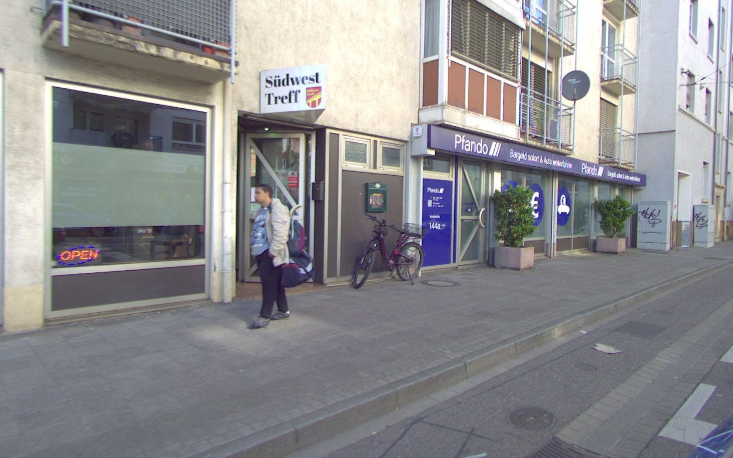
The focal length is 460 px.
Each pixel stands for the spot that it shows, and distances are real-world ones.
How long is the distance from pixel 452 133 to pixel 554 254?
6515 millimetres

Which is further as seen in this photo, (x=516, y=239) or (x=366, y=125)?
(x=516, y=239)

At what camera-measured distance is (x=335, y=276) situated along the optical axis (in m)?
7.82

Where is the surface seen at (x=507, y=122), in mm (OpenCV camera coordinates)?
(3149, -2296, 10414)

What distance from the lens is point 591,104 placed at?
1570 cm

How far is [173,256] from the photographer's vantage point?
7.12m

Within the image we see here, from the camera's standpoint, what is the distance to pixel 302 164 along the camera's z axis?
24.6 feet

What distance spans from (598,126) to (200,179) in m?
14.5

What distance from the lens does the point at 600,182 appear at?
16446 mm

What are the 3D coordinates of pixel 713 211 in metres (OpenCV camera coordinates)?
(14.90, -0.75, 20.61)

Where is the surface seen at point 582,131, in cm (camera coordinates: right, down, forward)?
(697, -306, 1518)

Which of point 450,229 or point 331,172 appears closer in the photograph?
point 331,172

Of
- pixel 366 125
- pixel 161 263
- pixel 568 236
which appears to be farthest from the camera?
pixel 568 236

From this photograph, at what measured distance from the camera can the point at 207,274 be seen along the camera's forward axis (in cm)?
616

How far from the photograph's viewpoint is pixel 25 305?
15.2 ft

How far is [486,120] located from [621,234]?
11575mm

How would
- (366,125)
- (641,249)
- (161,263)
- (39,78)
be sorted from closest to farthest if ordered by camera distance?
(39,78) < (161,263) < (366,125) < (641,249)

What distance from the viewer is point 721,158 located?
24.7 meters

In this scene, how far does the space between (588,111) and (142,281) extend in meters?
14.8

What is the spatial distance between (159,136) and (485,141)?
656 centimetres

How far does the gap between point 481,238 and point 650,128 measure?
40.6 feet

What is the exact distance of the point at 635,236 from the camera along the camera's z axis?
63.3 ft
